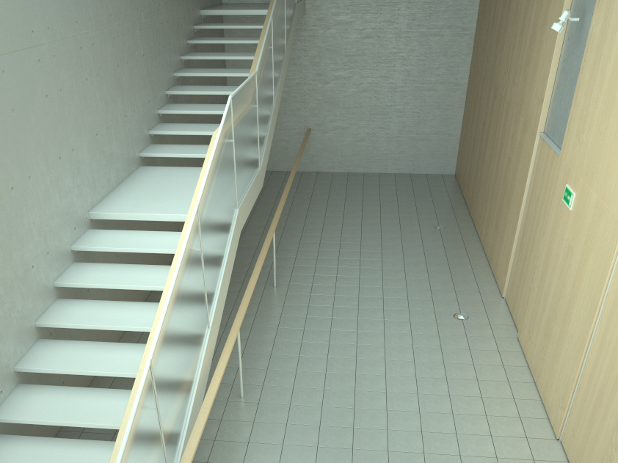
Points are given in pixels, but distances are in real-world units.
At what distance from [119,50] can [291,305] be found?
3460mm

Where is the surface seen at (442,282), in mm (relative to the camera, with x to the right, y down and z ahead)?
(1858, 707, 8874)

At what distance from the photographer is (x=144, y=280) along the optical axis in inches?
228

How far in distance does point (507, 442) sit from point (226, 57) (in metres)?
7.09

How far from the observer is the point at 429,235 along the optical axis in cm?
1059

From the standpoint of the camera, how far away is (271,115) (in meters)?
8.89

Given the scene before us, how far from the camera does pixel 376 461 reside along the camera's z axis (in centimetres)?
526

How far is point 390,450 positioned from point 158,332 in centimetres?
266

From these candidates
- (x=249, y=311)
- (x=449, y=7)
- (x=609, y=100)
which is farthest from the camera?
(x=449, y=7)

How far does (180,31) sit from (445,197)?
17.9 feet

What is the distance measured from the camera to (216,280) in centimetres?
552

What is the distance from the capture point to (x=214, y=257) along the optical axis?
5472 mm

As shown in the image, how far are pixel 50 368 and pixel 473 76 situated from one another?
10060mm

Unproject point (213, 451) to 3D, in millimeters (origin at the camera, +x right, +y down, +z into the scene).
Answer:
(-869, 1943, 5363)

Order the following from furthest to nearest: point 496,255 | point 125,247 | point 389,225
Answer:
point 389,225, point 496,255, point 125,247

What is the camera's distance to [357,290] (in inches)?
339

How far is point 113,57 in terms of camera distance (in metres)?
7.54

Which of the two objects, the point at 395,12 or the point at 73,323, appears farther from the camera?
the point at 395,12

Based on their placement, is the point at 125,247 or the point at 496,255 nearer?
the point at 125,247

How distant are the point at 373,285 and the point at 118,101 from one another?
388cm

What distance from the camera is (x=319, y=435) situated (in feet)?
18.4

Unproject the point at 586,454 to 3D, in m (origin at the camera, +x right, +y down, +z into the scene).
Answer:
(2.30, 1.78, 4.92)

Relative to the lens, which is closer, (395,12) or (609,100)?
(609,100)
